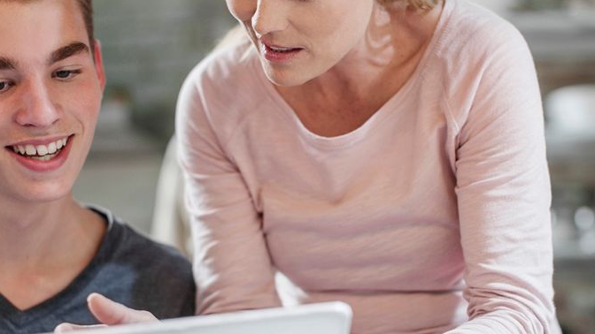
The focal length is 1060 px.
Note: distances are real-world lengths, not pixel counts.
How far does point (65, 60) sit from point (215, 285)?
15.8 inches

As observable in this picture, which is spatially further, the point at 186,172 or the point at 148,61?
the point at 148,61

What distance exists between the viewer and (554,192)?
402cm

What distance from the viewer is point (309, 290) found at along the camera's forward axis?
1602 millimetres

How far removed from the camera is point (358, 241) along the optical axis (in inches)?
60.5

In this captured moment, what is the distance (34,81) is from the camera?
1.49 meters

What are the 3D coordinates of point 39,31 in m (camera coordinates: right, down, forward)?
(-0.37, -0.19, 1.52)

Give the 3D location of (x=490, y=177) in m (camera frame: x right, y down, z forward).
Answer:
(0.26, 0.01, 1.41)

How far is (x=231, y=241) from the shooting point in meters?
1.60

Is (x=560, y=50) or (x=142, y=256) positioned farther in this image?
(x=560, y=50)

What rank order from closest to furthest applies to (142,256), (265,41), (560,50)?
(265,41)
(142,256)
(560,50)

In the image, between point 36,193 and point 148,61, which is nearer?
point 36,193

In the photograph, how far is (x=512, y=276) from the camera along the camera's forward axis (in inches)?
53.4

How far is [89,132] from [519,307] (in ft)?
2.20

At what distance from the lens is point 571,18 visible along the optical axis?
12.4 ft

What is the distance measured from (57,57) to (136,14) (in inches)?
117

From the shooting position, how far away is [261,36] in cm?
139

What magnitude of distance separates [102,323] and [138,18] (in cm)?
320

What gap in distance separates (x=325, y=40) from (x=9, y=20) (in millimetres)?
463

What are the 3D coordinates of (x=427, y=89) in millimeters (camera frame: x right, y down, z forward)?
(184, -110, 1514)

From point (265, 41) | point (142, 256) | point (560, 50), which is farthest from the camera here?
point (560, 50)

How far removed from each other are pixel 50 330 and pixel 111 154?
284 centimetres

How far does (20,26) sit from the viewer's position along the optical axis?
59.7 inches
